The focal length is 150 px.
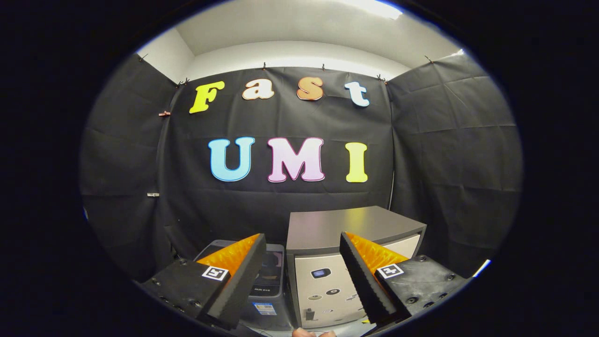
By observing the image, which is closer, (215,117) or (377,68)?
(215,117)

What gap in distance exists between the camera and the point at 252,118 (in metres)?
0.91

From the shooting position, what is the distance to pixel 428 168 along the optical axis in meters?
0.71

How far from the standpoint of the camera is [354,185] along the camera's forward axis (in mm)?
953

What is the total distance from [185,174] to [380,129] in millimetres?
1430

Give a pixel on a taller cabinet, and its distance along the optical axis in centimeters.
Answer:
(355,224), 42.2 centimeters

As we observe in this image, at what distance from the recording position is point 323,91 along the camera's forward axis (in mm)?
963

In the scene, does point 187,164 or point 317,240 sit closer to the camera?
point 317,240

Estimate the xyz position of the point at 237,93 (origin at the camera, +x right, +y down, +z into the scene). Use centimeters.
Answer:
(-49.0, -68.5, 90.0)

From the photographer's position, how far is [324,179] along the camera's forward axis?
935 millimetres

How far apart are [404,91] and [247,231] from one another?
159.9 centimetres

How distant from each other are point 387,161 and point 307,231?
34.31 inches

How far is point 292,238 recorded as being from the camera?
352 mm

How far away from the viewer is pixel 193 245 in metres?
0.82

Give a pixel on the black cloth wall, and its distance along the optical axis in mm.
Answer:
[281, 206], 897 mm

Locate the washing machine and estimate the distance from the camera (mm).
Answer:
[273,280], 388 mm

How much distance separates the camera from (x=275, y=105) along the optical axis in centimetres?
93.0

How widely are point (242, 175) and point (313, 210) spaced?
1.637 ft

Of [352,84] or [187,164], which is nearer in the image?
[187,164]

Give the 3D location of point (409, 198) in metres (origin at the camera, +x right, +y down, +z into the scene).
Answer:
(0.700, 0.183, 0.834)
